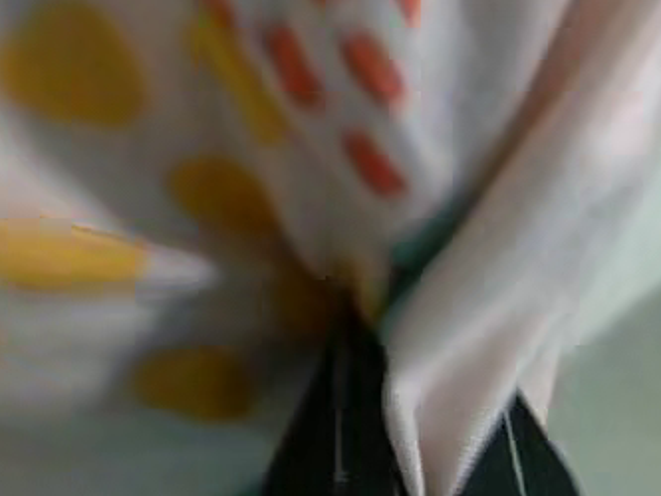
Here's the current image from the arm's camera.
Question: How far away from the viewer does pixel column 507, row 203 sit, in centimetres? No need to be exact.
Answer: About 7cm

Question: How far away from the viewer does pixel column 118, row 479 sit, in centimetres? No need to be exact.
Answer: About 10cm

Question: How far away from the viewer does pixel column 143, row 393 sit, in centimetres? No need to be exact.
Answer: About 10cm

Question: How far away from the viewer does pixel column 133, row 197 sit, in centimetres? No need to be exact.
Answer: About 9cm

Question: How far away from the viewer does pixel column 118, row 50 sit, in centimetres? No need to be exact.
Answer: About 8cm

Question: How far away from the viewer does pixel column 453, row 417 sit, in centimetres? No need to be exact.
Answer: About 8cm

